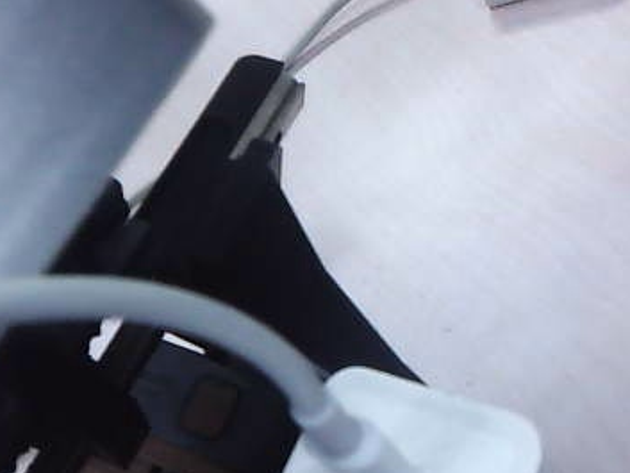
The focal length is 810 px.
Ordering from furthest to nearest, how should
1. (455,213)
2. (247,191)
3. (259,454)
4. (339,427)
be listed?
(455,213)
(259,454)
(247,191)
(339,427)

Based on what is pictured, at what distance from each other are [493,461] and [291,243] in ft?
0.206

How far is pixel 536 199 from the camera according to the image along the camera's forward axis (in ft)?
0.818

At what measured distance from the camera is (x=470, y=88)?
0.283 metres

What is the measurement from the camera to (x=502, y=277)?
9.48 inches

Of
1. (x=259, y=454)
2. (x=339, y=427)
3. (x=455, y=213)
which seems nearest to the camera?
(x=339, y=427)

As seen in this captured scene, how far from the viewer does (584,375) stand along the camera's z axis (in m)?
0.216

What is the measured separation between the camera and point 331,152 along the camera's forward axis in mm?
297

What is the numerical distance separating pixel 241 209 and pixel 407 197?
0.126m

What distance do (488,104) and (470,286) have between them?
0.068 m

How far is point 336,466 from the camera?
0.108 meters

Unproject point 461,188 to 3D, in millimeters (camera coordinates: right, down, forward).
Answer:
(47, -15, 263)

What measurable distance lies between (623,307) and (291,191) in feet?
0.407

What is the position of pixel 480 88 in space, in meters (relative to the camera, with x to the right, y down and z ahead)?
(0.057, -0.050, 0.281)

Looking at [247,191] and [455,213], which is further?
[455,213]

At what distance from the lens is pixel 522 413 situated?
0.718ft

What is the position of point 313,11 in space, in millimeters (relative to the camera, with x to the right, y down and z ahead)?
(-1, -92, 340)

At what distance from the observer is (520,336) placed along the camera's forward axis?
22.9 centimetres

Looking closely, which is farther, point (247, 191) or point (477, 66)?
point (477, 66)

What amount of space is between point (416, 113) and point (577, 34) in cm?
5.8

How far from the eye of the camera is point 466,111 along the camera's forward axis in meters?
0.278

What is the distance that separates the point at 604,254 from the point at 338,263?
3.29 inches
